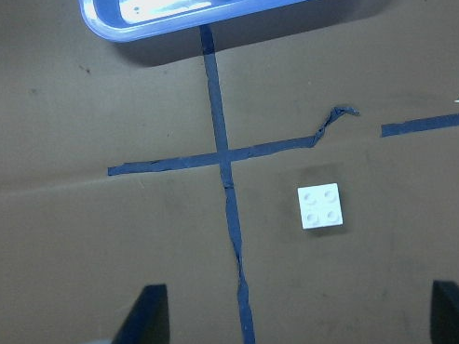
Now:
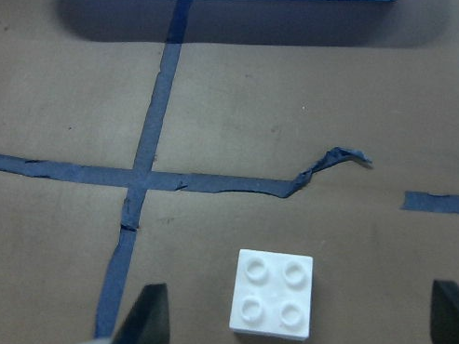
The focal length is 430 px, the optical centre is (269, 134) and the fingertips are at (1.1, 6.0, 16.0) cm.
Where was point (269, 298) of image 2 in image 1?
[319, 210]
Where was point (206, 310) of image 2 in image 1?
[286, 219]
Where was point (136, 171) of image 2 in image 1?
[219, 152]
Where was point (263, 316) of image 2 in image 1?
[318, 219]
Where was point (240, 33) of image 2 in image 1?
[252, 34]
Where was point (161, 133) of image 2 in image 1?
[225, 123]
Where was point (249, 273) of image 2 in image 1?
[306, 201]
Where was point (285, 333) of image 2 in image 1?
[331, 224]
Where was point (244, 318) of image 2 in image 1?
[309, 223]
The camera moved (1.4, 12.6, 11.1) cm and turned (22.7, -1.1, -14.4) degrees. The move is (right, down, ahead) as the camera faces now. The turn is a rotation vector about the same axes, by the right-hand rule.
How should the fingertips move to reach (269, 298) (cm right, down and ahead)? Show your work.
Match in image 1: (319, 210)
Lens distortion: small
Corrected for the turn = (319, 210) rotated by (-22.7, 1.1, 14.4) degrees = (289, 423)
Parallax in y = 423 - 298 = 125 px
Pixels from centre = 423 - 134 = 289 px
Depth = (focal length * move down - pixels from centre * move ahead) / parallax = (430 * 12.6 - 289 * 11.1) / 125 = (5418 - 3207.9) / 125 = 2210.1 / 125 = 17.7 cm
Right of the camera = (x - centre x) * depth / focal length = (269 - 269) * 17.7 / 430 = 0.0 cm
Down from the camera = (y - centre y) * depth / focal length = (298 - 134) * 17.7 / 430 = 6.8 cm
Offset = (right, down, depth) - fingertips = (0.0, 6.8, 17.7) - (1.1, 6.0, 16.0) = (-1.1, 0.8, 1.7) cm
Between the fingers? no
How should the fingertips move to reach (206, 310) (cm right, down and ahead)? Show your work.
Match in image 1: (286, 219)
Lens distortion: small
Corrected for the turn = (286, 219) rotated by (-22.7, 1.1, 14.4) degrees = (248, 424)
Parallax in y = 424 - 310 = 114 px
Pixels from centre = 424 - 134 = 290 px
Depth = (focal length * move down - pixels from centre * move ahead) / parallax = (430 * 12.6 - 290 * 11.1) / 114 = (5418 - 3219) / 114 = 2199 / 114 = 19.3 cm
Right of the camera = (x - centre x) * depth / focal length = (206 - 269) * 19.3 / 430 = -2.8 cm
Down from the camera = (y - centre y) * depth / focal length = (310 - 134) * 19.3 / 430 = 7.9 cm
Offset = (right, down, depth) - fingertips = (-2.8, 7.9, 19.3) - (1.1, 6.0, 16.0) = (-3.9, 1.9, 3.3) cm
Between the fingers? no
